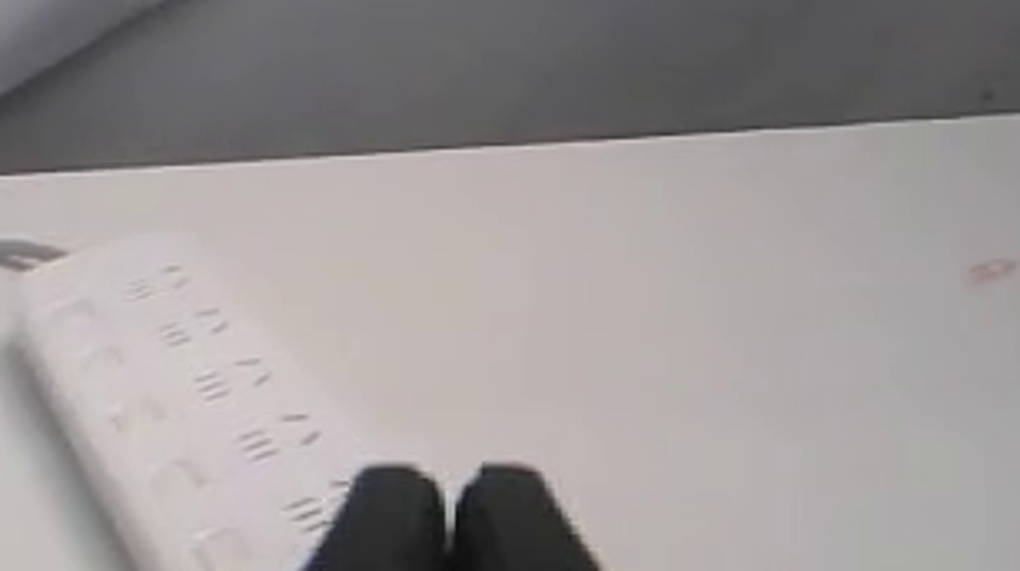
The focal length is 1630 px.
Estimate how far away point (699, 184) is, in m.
0.67
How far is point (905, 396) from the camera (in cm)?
51.0
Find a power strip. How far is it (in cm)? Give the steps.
Location: (217, 459)
Edge pixels: (95, 484), (304, 374)
Size in the image = √((304 − 95)² + (484 − 374)²) = 236 px
Real size ≈ 7.3 cm
Depth = focal length × real size ÷ size in the image = 1630 × 7.3 ÷ 236 = 50.4 cm
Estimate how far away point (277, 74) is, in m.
1.03
